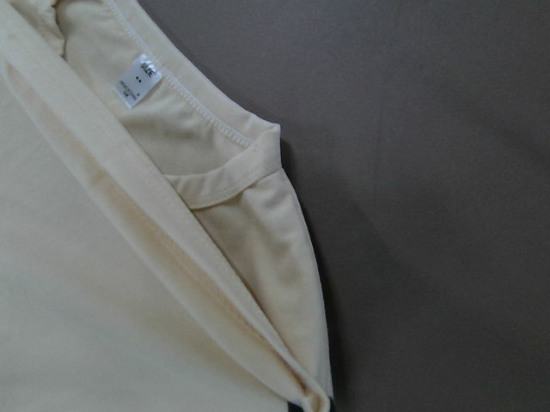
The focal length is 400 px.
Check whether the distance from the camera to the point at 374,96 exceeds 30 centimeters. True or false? False.
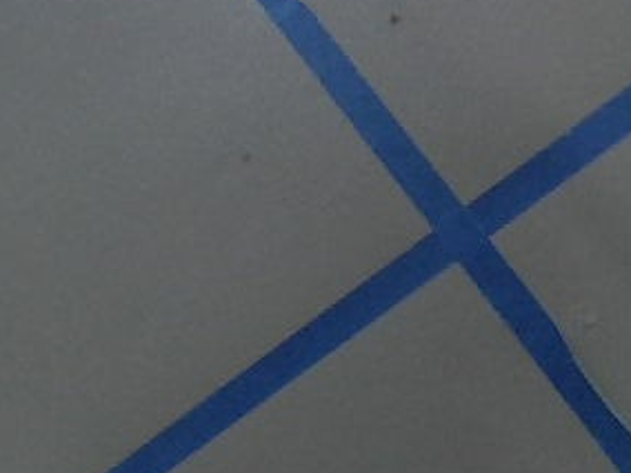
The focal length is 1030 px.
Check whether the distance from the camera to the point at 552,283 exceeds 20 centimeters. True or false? True.
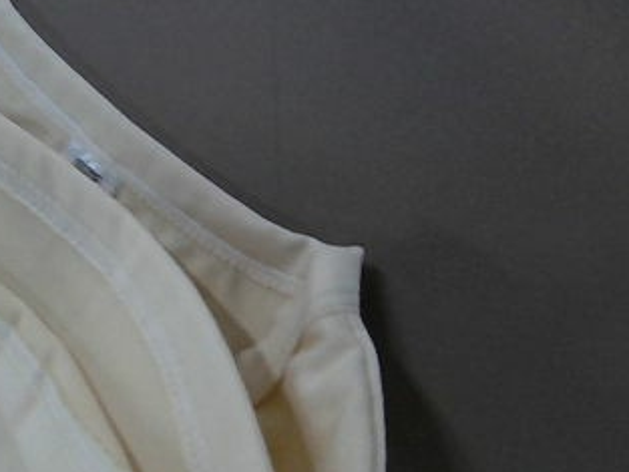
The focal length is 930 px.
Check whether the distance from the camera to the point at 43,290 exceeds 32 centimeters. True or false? False.
